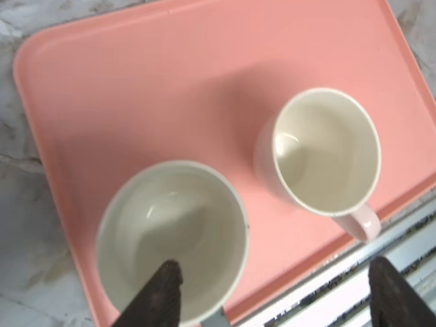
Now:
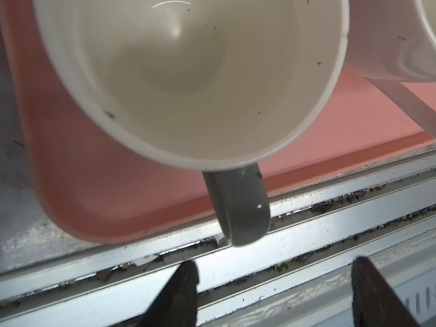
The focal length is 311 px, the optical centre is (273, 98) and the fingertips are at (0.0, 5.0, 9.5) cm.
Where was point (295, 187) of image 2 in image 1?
[281, 291]
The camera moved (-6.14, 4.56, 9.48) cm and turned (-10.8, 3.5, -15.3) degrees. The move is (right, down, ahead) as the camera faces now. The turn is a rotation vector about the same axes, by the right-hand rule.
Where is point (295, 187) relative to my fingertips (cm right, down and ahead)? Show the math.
Match in image 1: (281, 291)
Lens distortion: small
Without the rotation = (281, 291) rotated by (10.8, -3.5, 15.3) degrees = (223, 212)
Parallax in x = 223 - 295 = -72 px
Pixels from centre = 223 - 273 = -50 px
Depth = (focal length * move right - pixels from centre * move ahead) / parallax = (311 * (-6.14) - (-50) * 9.48) / (-72) = (-1909.54 - (-474)) / (-72) = -1435.54 / (-72) = 19.9 cm
Right of the camera: about 1.4 cm
Down from the camera: about 5.3 cm
Offset = (right, down, depth) - fingertips = (1.4, 5.3, 19.9) - (0.0, 5.0, 9.5) = (1.4, 0.3, 10.4) cm
Between the fingers? no
